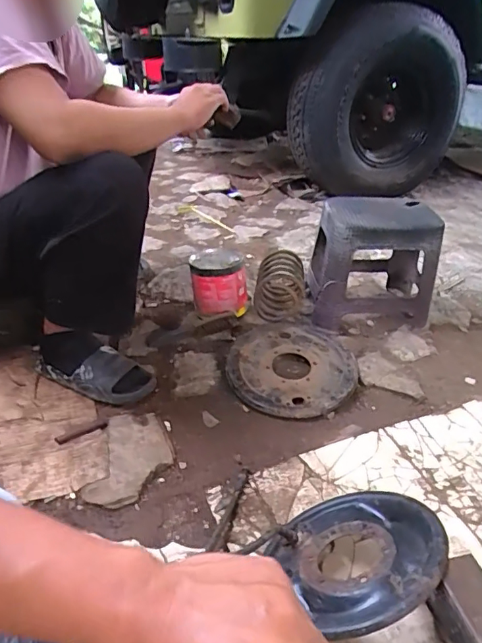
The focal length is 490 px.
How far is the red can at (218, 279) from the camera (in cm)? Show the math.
Opposite edges: (217, 248), (217, 315)
Real size ~ 18.7 cm
Size in pixels = 315 - 248 = 67 px
Depth = focal length * real size / size in pixels = 490 * 18.7 / 67 = 136.8 cm
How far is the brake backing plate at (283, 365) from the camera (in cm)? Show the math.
Opposite edges: (225, 370), (358, 370)
Real size ~ 32.0 cm
Size in pixels = 358 - 225 = 133 px
Depth = focal length * real size / size in pixels = 490 * 32.0 / 133 = 117.9 cm
